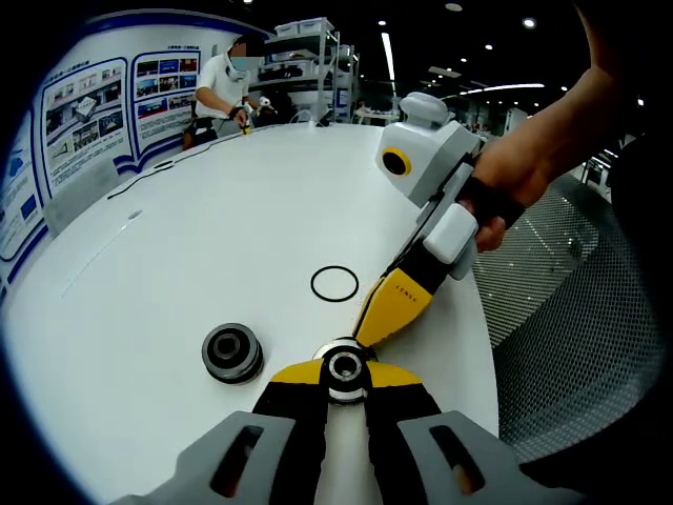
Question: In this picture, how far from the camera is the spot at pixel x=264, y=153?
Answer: roughly 0.619 meters

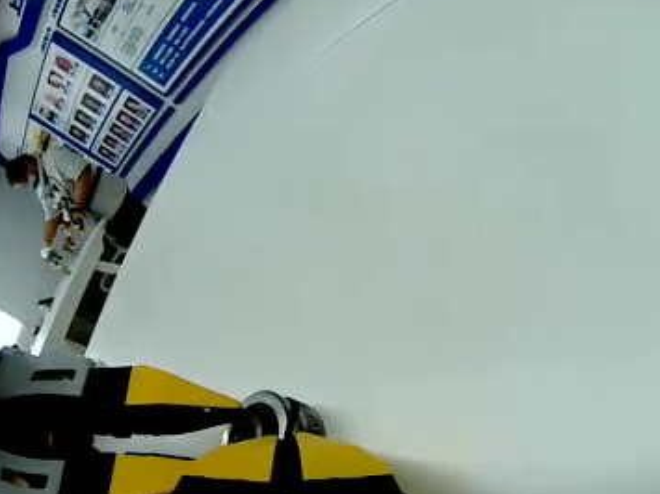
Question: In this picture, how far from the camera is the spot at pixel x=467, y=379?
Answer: roughly 0.109 meters

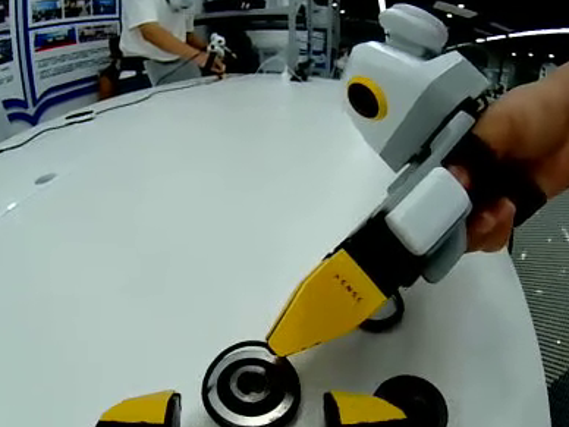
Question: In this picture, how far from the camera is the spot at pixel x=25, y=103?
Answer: roughly 1.506 meters

